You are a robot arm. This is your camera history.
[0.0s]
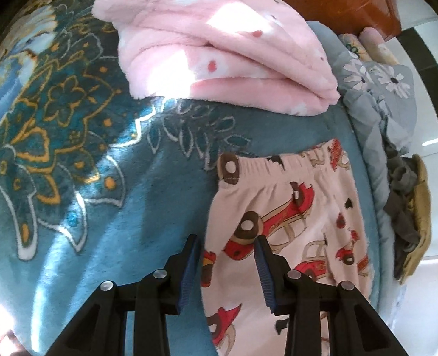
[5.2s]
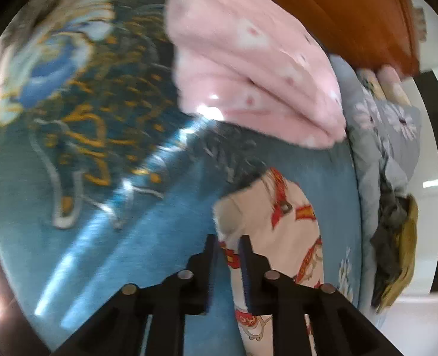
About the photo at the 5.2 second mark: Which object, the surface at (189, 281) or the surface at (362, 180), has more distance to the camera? The surface at (362, 180) is further away.
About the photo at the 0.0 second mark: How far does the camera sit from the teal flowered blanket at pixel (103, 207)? It's about 3.4in away.
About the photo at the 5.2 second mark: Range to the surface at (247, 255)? Looks like 3.8in.
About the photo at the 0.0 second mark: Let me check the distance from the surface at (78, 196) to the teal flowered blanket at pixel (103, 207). They're about 0.7in apart.
